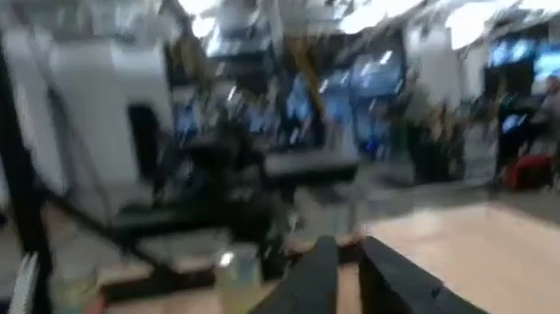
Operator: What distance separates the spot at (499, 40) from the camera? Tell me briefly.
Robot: Maybe 4.32 m.
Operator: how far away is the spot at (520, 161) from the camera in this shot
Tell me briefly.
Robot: Looks like 4.10 m.
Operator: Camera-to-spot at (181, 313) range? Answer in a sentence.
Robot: The spot at (181, 313) sits about 0.63 m away.
